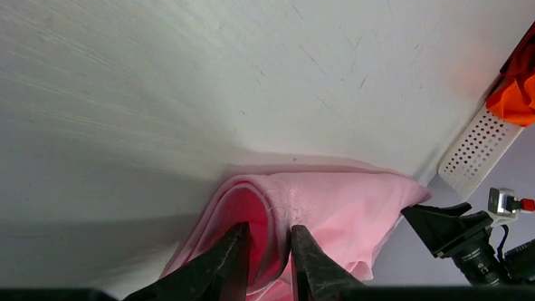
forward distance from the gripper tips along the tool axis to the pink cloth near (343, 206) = 8.9 centimetres.
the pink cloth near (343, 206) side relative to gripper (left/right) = Right.
